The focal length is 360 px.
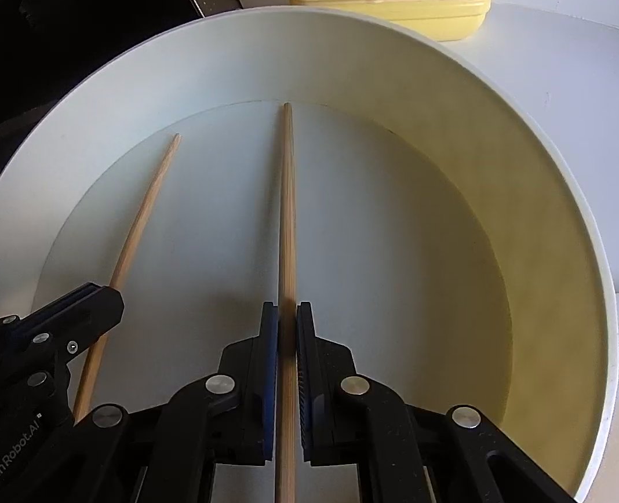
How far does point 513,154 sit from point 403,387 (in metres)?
0.092

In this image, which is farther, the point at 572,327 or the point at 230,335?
the point at 230,335

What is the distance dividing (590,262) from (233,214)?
14.6 cm

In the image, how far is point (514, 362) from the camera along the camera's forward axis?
117mm

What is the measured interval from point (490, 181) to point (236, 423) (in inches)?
4.60

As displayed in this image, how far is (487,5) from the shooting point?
174 mm

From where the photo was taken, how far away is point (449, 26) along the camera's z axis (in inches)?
7.55

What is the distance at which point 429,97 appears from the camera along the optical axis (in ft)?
0.414

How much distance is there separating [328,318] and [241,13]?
0.143 metres

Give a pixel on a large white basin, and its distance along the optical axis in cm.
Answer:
(567, 186), 8.1 cm

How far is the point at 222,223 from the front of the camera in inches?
6.51

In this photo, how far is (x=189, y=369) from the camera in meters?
0.144

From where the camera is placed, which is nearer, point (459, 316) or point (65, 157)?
point (459, 316)

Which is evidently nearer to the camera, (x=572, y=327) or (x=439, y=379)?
(x=572, y=327)

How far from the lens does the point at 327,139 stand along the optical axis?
16.9 centimetres

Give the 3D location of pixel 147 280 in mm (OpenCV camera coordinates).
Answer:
(-80, 15, 164)

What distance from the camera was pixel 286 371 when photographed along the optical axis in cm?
11.5

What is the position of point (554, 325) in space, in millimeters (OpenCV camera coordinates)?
(78, 24, 93)
